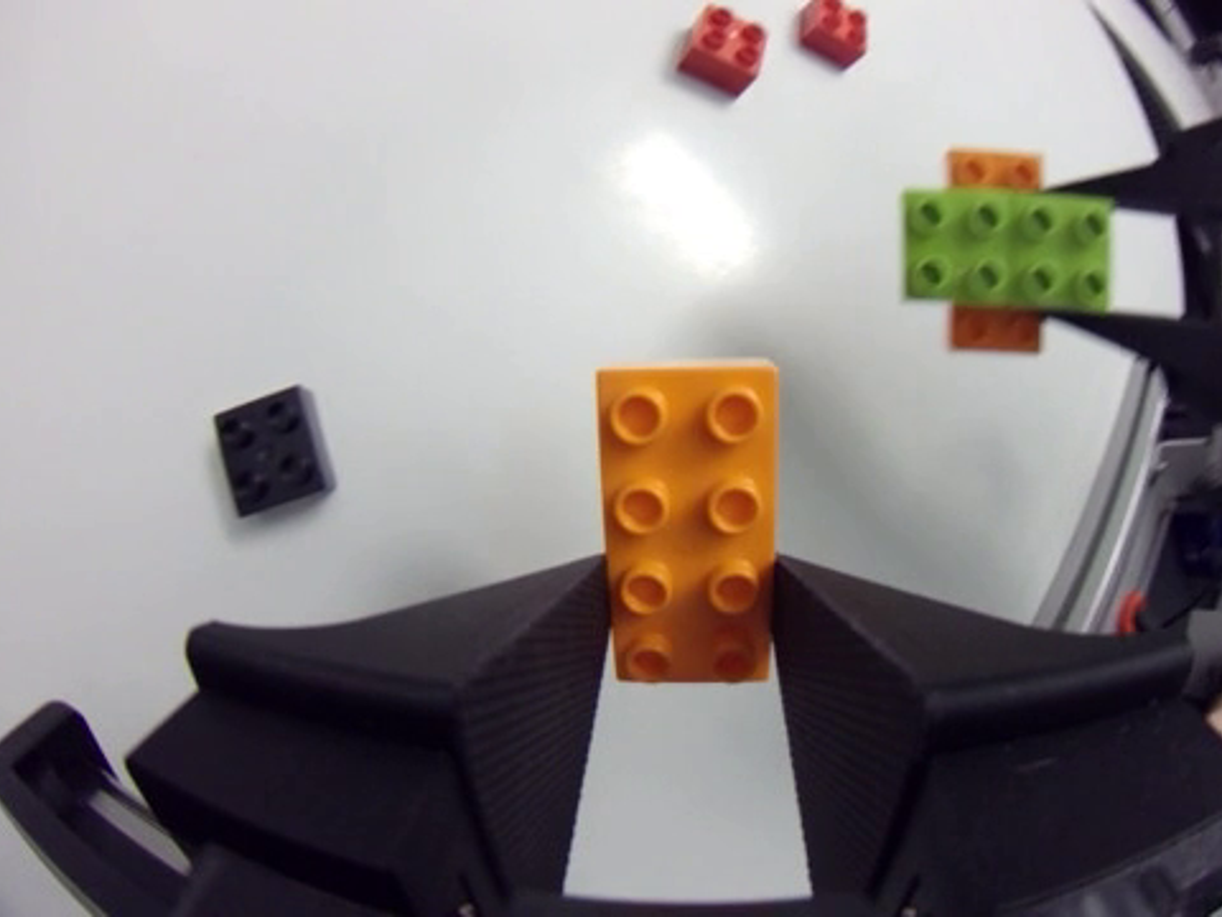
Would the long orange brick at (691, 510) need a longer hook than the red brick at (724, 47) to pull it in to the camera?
No
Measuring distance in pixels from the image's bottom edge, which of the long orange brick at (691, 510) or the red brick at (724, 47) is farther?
The red brick
